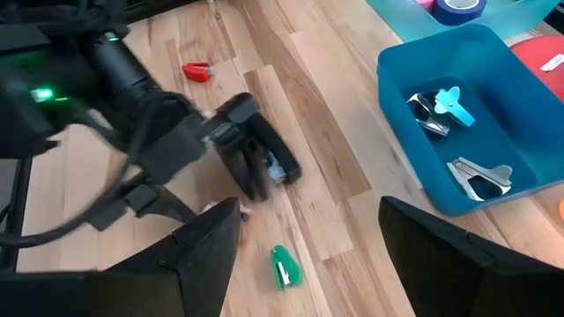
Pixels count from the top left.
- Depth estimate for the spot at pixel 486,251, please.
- ~0.065 meters
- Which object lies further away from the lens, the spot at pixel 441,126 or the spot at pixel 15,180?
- the spot at pixel 15,180
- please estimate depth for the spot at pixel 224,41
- ~0.459 meters
